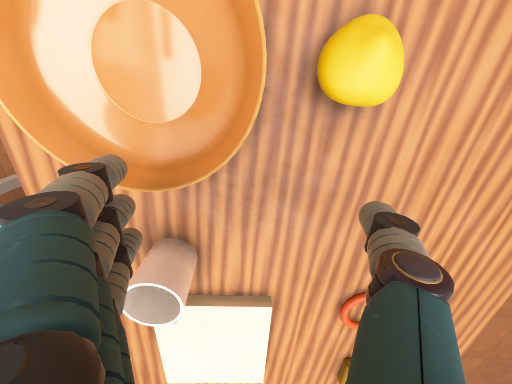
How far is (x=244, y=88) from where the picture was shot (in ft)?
0.763

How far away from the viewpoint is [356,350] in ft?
0.294

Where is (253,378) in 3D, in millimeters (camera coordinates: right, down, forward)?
(-6, 423, 489)

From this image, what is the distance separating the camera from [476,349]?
1.796m

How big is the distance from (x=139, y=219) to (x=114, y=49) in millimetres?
223

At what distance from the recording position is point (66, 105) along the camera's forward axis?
24.4cm

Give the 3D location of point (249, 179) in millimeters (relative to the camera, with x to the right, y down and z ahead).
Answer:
(-9, -18, 310)

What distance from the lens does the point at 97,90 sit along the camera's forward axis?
249mm

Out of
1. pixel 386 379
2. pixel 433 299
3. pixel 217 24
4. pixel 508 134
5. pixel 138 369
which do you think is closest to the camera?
pixel 386 379

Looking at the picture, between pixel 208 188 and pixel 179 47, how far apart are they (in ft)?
0.566

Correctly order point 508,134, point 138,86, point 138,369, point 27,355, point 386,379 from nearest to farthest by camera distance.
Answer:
1. point 27,355
2. point 386,379
3. point 138,86
4. point 508,134
5. point 138,369

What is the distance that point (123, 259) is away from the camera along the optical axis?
0.174m

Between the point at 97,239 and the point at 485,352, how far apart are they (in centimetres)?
295.4

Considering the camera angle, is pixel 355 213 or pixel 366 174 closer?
pixel 366 174

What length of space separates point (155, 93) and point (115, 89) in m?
0.045

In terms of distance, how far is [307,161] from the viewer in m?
0.300

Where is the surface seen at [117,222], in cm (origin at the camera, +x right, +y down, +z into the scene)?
(-10.5, 2.3, 16.4)

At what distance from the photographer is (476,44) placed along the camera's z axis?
24.6 centimetres

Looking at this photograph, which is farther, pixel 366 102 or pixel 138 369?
pixel 138 369

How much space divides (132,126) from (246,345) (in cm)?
44.7

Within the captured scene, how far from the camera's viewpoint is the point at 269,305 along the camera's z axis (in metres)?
0.393

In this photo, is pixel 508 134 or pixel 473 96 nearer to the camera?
pixel 473 96

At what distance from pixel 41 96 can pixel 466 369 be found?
3.189 m
